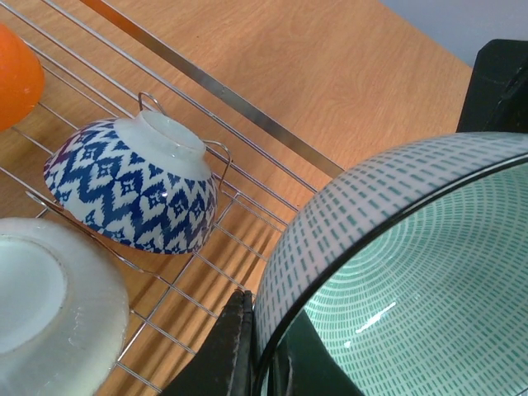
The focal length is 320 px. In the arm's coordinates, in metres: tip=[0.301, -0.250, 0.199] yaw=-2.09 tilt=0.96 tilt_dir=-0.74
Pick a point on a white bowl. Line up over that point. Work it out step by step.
White bowl: pixel (64, 300)
Spot straight below the gripper: (263, 309)
Error right in the image ≈ -0.072 m
Error up in the image ≈ 0.009 m
Image right, in the arm's axes = (cos(yaw), sin(yaw)) = (cos(-2.09), sin(-2.09)) = (-0.496, -0.868)
Image up, in the arm's axes = (-sin(yaw), cos(yaw)) = (0.868, -0.496)
Move = error right × image right + error up × image up = -0.072 × (-0.496, -0.868) + 0.009 × (0.868, -0.496) = (0.044, 0.058) m
New position = tip + move = (0.301, -0.250) + (0.044, 0.058) = (0.345, -0.192) m
Length of the move = √(0.044² + 0.058²) = 0.073 m
Already lined up (within 0.02 m)? 0.073 ≥ 0.02, so no
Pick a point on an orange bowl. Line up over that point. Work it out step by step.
Orange bowl: pixel (21, 69)
Spot straight below the gripper: (263, 309)
Error right in the image ≈ -0.159 m
Error up in the image ≈ 0.183 m
Image right, in the arm's axes = (cos(yaw), sin(yaw)) = (cos(-2.09), sin(-2.09)) = (-0.496, -0.868)
Image up, in the arm's axes = (-sin(yaw), cos(yaw)) = (0.868, -0.496)
Move = error right × image right + error up × image up = -0.159 × (-0.496, -0.868) + 0.183 × (0.868, -0.496) = (0.238, 0.047) m
New position = tip + move = (0.301, -0.250) + (0.238, 0.047) = (0.539, -0.203) m
Length of the move = √(0.238² + 0.047²) = 0.243 m
Already lined up (within 0.02 m)? 0.243 ≥ 0.02, so no
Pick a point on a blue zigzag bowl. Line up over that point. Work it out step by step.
Blue zigzag bowl: pixel (133, 179)
Spot straight below the gripper: (263, 309)
Error right in the image ≈ -0.053 m
Error up in the image ≈ 0.075 m
Image right, in the arm's axes = (cos(yaw), sin(yaw)) = (cos(-2.09), sin(-2.09)) = (-0.496, -0.868)
Image up, in the arm's axes = (-sin(yaw), cos(yaw)) = (0.868, -0.496)
Move = error right × image right + error up × image up = -0.053 × (-0.496, -0.868) + 0.075 × (0.868, -0.496) = (0.091, 0.009) m
New position = tip + move = (0.301, -0.250) + (0.091, 0.009) = (0.392, -0.241) m
Length of the move = √(0.091² + 0.009²) = 0.091 m
Already lined up (within 0.02 m)? 0.091 ≥ 0.02, so no
